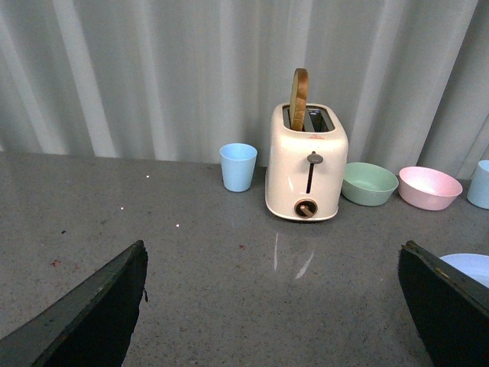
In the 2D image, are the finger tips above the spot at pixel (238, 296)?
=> Yes.
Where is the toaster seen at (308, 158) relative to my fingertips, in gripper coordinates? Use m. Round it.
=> Right by 0.09 m, down by 0.13 m and forward by 0.35 m.
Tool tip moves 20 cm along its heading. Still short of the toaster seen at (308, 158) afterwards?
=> Yes.
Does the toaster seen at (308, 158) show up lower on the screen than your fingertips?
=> No.
